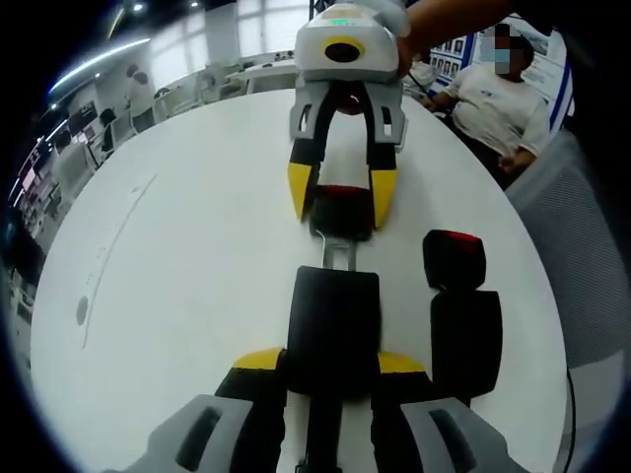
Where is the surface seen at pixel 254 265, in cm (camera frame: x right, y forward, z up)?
(-5.7, 16.6, -0.9)

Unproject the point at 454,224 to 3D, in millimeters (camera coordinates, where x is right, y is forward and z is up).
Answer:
(139, 194, 33)

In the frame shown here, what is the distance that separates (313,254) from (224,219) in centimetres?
10.2

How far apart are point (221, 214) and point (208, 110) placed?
1.759ft

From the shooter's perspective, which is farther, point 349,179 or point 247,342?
point 349,179

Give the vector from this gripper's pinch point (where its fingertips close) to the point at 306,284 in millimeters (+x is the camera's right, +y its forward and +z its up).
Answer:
(-14, 8, 41)

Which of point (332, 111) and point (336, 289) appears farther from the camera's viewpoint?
point (332, 111)

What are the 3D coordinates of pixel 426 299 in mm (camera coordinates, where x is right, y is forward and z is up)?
(81, 150, -35)

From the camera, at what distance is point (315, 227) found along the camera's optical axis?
0.17 m

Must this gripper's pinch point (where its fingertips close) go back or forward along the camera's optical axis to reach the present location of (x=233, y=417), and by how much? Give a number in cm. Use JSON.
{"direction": "back", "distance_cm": 6.7}

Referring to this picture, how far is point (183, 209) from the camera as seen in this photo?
20.6cm

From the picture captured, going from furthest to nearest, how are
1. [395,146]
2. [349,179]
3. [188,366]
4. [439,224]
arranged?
1. [349,179]
2. [439,224]
3. [395,146]
4. [188,366]

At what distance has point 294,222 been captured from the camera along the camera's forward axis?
7.53 inches

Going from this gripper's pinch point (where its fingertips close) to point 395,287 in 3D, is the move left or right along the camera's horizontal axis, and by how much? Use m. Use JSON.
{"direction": "right", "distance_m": 0.052}

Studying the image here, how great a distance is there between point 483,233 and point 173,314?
0.32 meters

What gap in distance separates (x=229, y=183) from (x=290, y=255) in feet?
0.45

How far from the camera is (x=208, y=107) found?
48.2 centimetres

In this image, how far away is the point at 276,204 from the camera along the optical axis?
204mm

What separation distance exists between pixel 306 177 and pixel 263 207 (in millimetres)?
58

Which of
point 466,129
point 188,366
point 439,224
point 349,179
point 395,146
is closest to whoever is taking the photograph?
point 188,366

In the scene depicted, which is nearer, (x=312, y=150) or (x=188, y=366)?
(x=188, y=366)

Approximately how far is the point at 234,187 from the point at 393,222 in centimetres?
18.2

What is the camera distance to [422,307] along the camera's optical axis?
146 mm

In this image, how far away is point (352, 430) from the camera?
0.10 meters

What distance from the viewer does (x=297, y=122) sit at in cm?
16.1

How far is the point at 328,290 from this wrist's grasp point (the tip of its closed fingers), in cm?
3.8

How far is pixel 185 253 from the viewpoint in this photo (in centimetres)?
17.2
